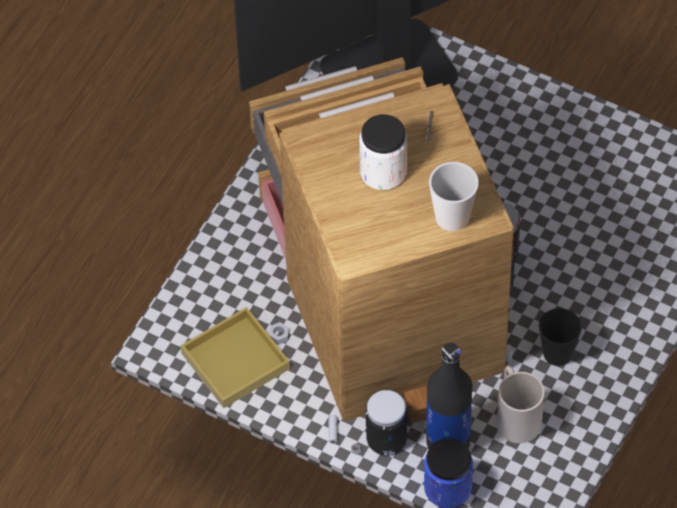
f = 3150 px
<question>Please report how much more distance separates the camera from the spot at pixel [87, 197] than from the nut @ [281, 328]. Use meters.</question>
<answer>I'd say 1.18 metres.</answer>
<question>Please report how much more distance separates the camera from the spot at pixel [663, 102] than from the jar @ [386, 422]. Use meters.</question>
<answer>I'd say 1.52 metres.</answer>
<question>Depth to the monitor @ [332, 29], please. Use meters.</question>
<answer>5.62 metres, roughly.</answer>
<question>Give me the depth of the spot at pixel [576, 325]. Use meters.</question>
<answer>Somewhere near 5.45 metres.</answer>
